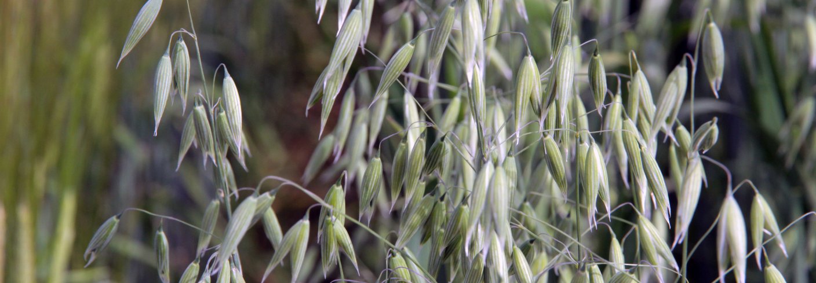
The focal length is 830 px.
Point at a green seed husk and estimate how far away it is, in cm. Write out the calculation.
Location: (688, 197)
Edges: (676, 244), (697, 154)
Apparent span = sqrt((697 - 676)^2 + (244 - 154)^2) = 92 px
Real span: about 2.3 cm
Distance = focal length * real span / apparent span = 830 * 2.3 / 92 = 20.7 cm
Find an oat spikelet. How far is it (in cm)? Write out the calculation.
Location: (161, 87)
Edges: (155, 135), (167, 49)
Apparent span = sqrt((167 - 155)^2 + (135 - 49)^2) = 87 px
Real span: about 2.3 cm
Distance = focal length * real span / apparent span = 830 * 2.3 / 87 = 21.9 cm
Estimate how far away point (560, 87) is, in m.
0.20
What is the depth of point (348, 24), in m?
0.21
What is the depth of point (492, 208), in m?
0.18
